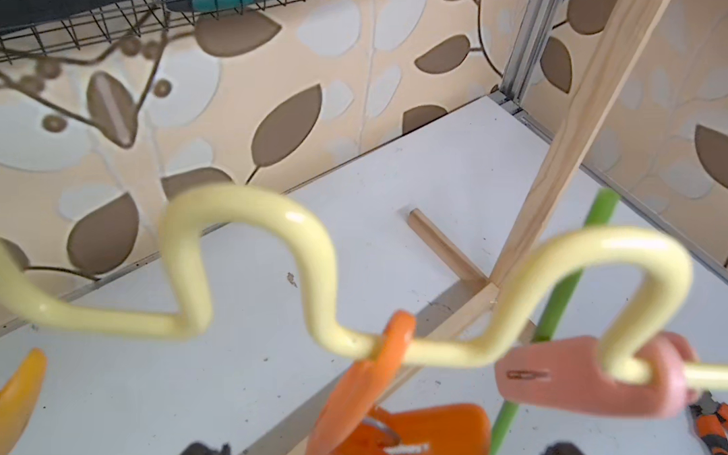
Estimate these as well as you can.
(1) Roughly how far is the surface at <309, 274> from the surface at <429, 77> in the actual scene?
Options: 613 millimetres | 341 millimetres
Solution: 613 millimetres
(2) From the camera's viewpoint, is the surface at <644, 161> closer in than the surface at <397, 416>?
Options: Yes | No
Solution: No
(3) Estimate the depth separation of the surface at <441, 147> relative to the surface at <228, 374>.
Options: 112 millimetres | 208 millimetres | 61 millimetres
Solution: 208 millimetres
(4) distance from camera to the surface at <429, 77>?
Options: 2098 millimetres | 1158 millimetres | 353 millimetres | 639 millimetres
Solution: 639 millimetres
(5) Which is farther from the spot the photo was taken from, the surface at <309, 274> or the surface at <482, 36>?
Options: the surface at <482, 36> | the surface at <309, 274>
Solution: the surface at <482, 36>
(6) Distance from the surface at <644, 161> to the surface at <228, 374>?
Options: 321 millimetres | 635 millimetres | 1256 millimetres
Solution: 635 millimetres
